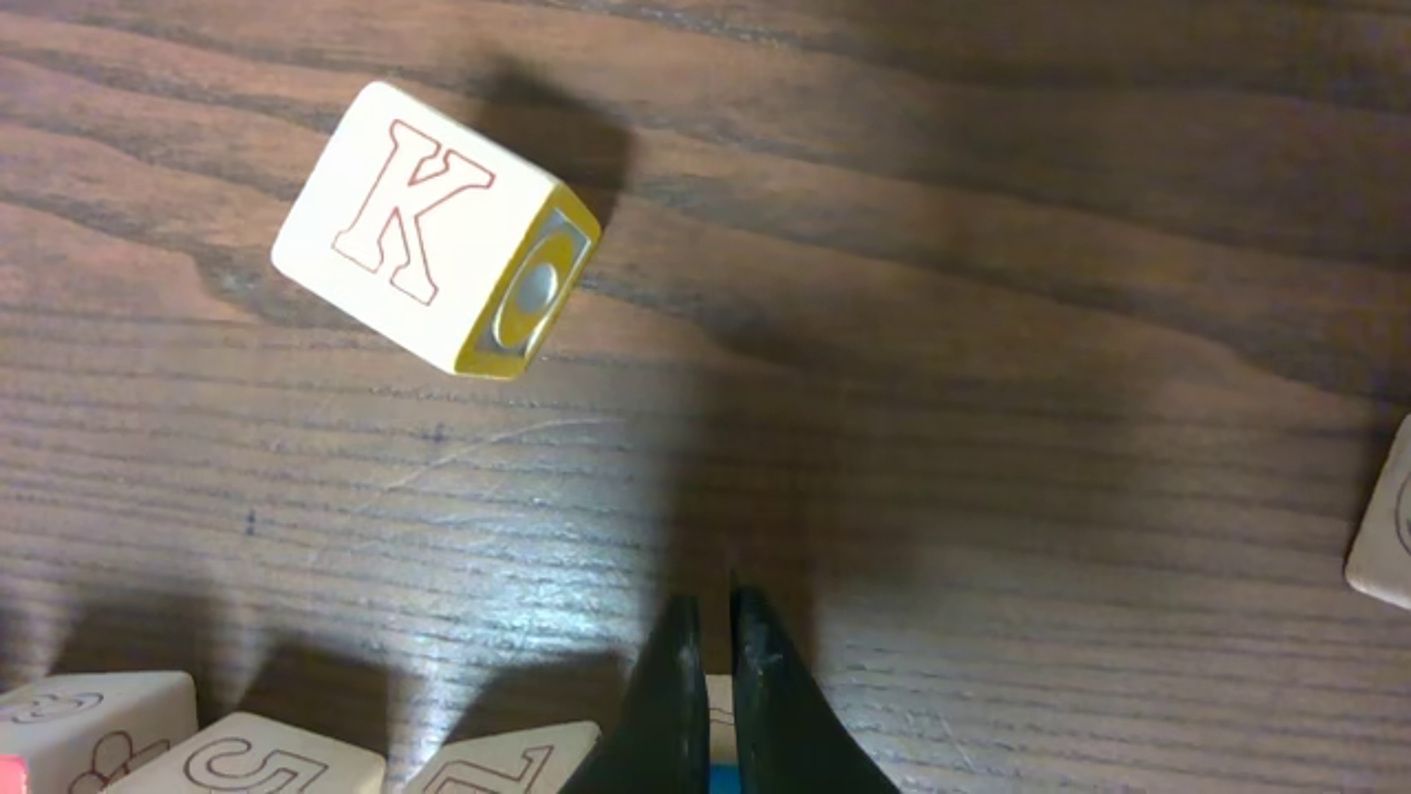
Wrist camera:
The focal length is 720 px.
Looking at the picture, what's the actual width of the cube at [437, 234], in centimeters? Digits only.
4.0
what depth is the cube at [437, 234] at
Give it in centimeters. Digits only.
9.3
